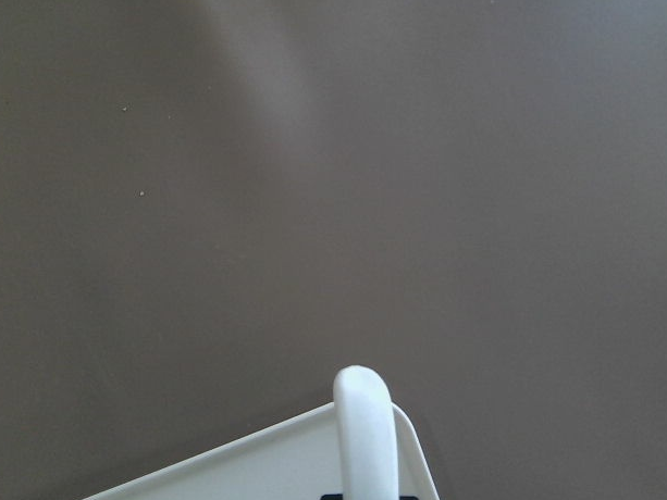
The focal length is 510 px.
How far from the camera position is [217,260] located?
1.065ft

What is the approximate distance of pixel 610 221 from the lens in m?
0.355

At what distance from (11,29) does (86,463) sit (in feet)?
0.932

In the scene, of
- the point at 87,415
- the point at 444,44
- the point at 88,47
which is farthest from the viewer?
the point at 444,44

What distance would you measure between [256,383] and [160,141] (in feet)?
0.553

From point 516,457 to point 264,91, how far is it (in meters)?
0.292

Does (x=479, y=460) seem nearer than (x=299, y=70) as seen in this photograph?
Yes

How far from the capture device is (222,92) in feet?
1.125

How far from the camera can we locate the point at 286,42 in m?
0.353

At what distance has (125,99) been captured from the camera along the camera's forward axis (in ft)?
1.101

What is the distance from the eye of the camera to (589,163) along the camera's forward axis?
361 millimetres

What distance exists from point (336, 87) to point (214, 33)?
0.092m

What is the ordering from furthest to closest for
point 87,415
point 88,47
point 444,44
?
point 444,44 > point 88,47 > point 87,415

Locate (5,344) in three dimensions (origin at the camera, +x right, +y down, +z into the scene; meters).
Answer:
(-0.198, 0.057, 0.304)

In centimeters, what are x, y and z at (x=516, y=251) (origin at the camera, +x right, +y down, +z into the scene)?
(12.5, 0.1, 34.5)

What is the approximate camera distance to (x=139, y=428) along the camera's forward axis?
0.996 feet

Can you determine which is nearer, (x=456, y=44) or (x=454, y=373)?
(x=454, y=373)

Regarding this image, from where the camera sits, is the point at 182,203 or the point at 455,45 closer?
the point at 182,203

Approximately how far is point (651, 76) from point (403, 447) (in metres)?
0.325

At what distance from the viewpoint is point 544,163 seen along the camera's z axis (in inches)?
14.06

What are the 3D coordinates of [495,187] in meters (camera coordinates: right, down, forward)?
(0.112, -0.043, 0.351)

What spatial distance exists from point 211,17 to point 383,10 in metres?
0.121

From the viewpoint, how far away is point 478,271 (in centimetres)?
34.0
